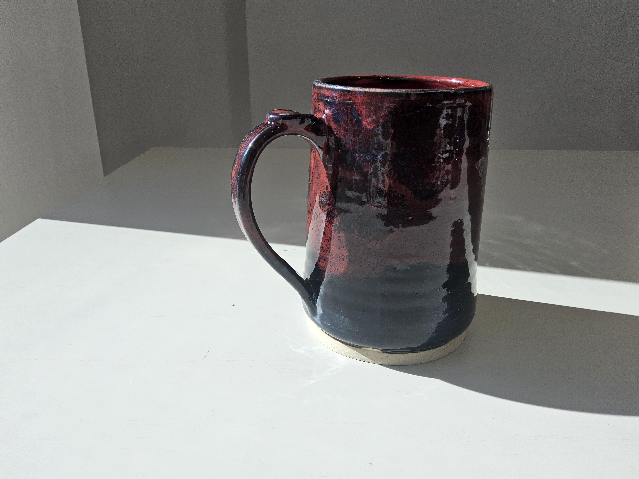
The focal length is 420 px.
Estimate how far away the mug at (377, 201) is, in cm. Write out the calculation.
Edges: (361, 74), (361, 360)
True size ≈ 13.9 cm
Size in the image = 360 - 74 = 286 px
Depth = focal length · true size / size in the image = 420 · 13.9 / 286 = 20.4 cm
